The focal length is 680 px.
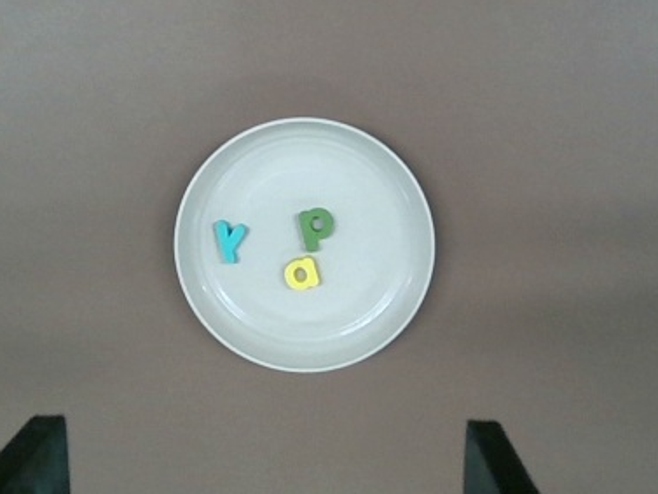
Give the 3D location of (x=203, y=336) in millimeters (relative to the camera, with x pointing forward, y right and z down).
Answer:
(557, -103, 72)

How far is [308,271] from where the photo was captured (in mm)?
532

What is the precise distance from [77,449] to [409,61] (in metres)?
0.423

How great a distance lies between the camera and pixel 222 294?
53.9 cm

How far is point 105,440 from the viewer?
1.906ft

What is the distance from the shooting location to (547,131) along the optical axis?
20.17 inches

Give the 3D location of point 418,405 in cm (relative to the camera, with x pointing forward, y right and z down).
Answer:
(56.5, 7.2, 12.9)

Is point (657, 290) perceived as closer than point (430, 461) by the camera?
Yes

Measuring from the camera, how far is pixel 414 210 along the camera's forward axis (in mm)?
512

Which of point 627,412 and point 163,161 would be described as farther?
point 627,412

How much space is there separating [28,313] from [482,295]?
370 millimetres

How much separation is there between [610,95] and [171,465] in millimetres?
463

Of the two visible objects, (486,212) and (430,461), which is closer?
(486,212)

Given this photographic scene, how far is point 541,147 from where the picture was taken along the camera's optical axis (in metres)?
0.515

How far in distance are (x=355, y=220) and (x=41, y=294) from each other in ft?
0.867

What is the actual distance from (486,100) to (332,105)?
0.117 meters

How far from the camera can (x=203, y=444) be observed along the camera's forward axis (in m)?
0.579

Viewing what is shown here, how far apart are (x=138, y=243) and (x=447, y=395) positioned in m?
0.278

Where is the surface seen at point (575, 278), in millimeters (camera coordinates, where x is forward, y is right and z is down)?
(537, 193, 24)

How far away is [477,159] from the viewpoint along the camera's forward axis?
518mm

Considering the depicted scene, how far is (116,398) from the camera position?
0.572 metres
